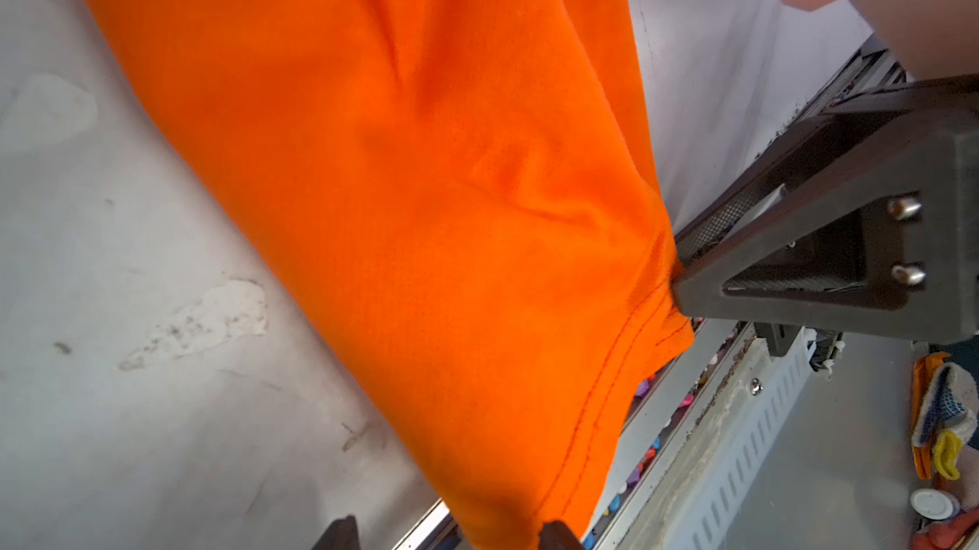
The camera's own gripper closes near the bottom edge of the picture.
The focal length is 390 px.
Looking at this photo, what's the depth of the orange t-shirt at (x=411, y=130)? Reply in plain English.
Somewhere near 9.7 centimeters.
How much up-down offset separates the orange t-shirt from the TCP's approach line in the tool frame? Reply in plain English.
The orange t-shirt is 8.5 centimeters up.
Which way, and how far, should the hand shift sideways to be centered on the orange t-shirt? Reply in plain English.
About 1.1 centimeters to the left.
